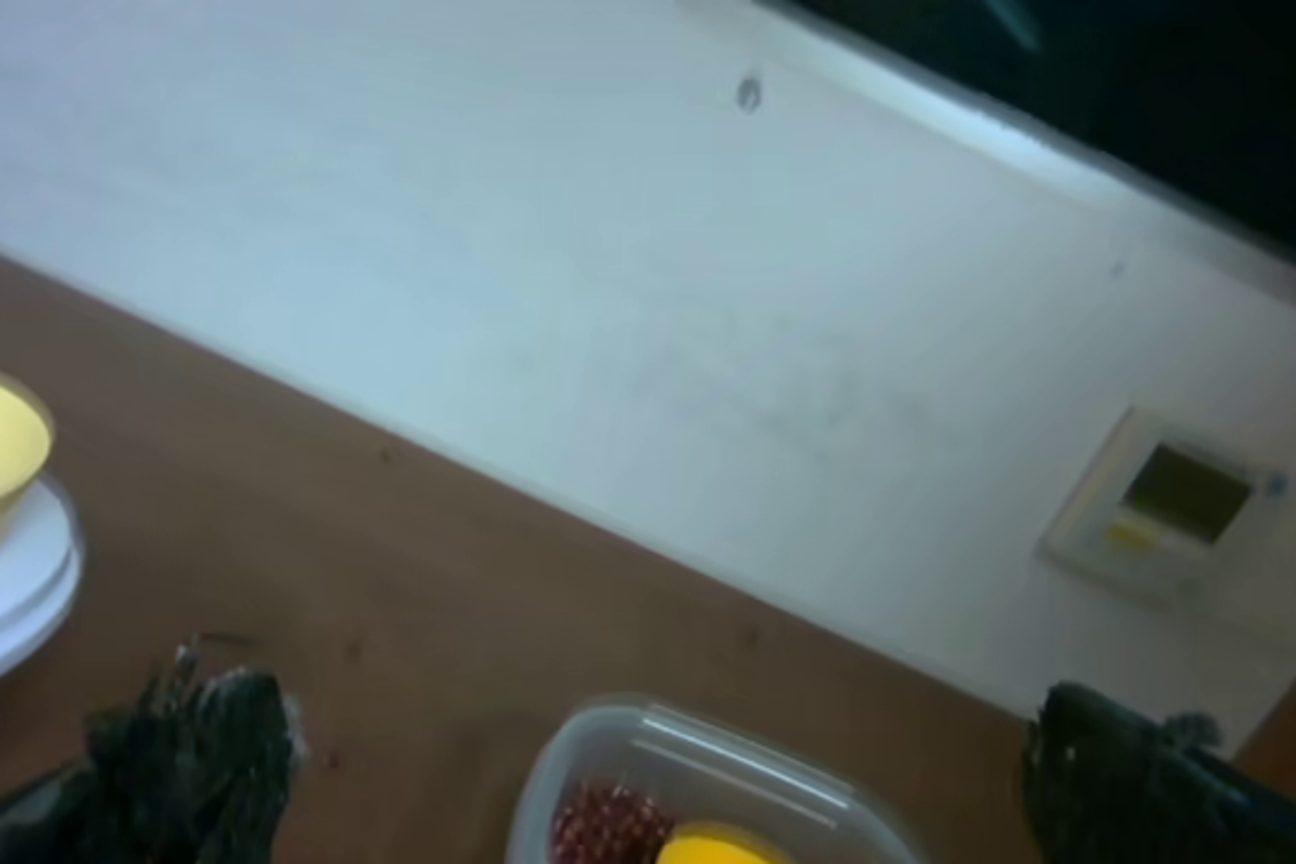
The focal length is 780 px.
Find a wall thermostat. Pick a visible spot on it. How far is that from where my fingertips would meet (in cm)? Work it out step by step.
Where the fingertips would meet: pixel (665, 717), depth ≈ 9.5 cm
Wall thermostat: pixel (1167, 512), depth ≈ 57.7 cm
Forward = object depth - fingertip depth = 57.7 - 9.5 = 48.2 cm
Right of the fingertips ≈ 37.3 cm
Down from the fingertips ≈ 2.6 cm
Straight-line distance = sqrt(forward^2 + right^2 + down^2) = sqrt(48.2^2 + 37.3^2 + 2.6^2) = 61.0 cm
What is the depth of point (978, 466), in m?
0.581
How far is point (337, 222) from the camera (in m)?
0.566
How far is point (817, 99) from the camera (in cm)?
51.4
